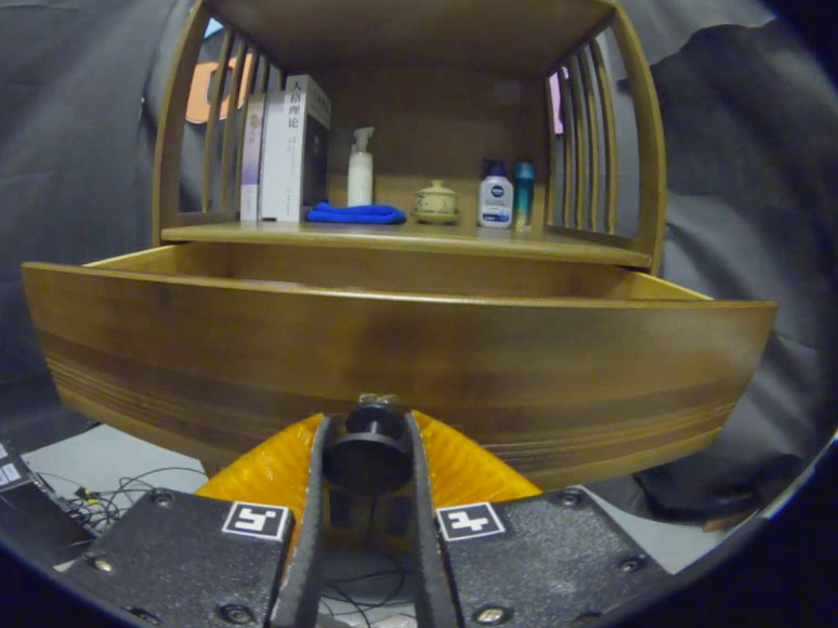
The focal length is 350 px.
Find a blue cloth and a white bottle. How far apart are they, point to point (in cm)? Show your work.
Blue cloth: pixel (368, 213), depth: about 51.6 cm
White bottle: pixel (358, 165), depth: about 59.1 cm
Offset in the image plane: about 12.0 cm
Depth offset = 59.1 - 51.6 = 7.5 cm
Distance = sqrt(offset in the image plane^2 + depth offset^2) = sqrt(12.0^2 + 7.5^2) = 14.2 cm
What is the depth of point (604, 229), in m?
0.377
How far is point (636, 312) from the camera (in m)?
0.123
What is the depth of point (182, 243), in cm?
33.8
